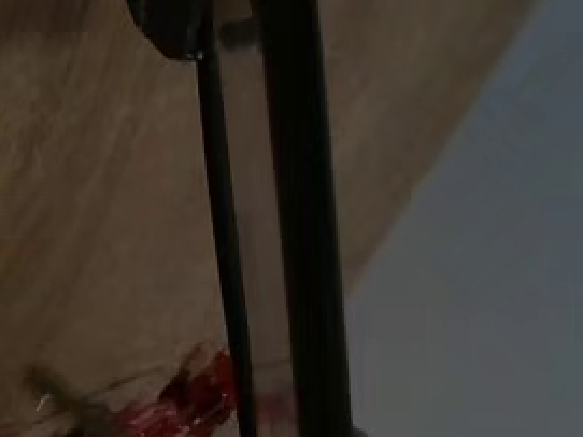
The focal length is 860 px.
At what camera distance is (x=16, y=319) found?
0.774 ft

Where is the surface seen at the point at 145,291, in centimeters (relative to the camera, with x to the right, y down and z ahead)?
(-5.0, 2.5, 28.9)

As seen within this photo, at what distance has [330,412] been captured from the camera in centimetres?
6.9

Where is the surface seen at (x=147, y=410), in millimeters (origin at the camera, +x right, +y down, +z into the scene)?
(-64, 84, 377)

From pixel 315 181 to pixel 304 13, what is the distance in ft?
0.041

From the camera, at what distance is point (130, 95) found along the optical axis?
0.200 meters

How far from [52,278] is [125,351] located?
8.4 cm

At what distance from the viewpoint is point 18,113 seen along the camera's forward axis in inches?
6.75

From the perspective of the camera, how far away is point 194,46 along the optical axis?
0.319 ft

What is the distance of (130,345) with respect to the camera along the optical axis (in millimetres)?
313

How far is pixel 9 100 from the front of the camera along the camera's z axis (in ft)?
0.547

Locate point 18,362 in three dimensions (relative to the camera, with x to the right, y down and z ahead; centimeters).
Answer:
(-8.4, 4.5, 25.7)

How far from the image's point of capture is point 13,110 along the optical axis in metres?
0.170

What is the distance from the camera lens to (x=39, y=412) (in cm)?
29.6
